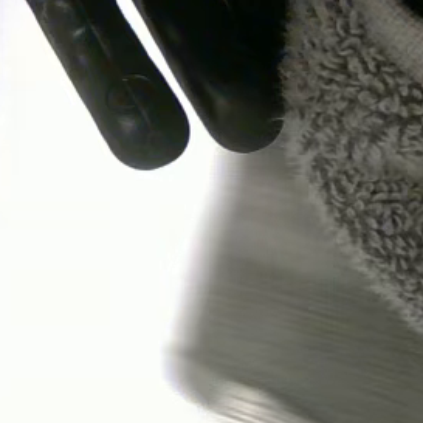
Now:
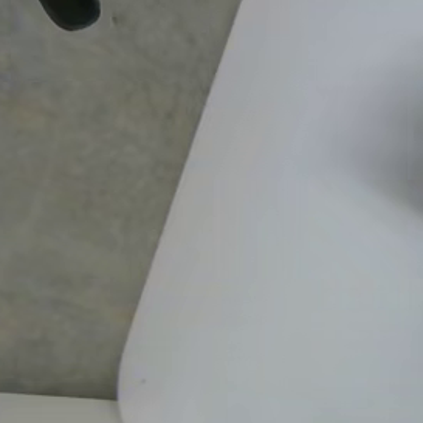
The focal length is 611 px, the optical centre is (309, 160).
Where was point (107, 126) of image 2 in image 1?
out of view
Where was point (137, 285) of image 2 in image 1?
out of view
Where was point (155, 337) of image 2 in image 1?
out of view
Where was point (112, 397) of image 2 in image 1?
out of view
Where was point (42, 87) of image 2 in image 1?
out of view
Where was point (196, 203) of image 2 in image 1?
out of view
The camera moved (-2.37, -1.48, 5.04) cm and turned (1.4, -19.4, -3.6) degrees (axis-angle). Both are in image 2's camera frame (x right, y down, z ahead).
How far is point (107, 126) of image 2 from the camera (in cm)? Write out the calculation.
Match in image 1: out of view, so can't triangulate
Depth by eye ≈ 56.3 cm
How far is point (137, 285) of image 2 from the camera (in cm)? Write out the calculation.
Match in image 1: out of view, so can't triangulate
Depth by eye ≈ 61.1 cm
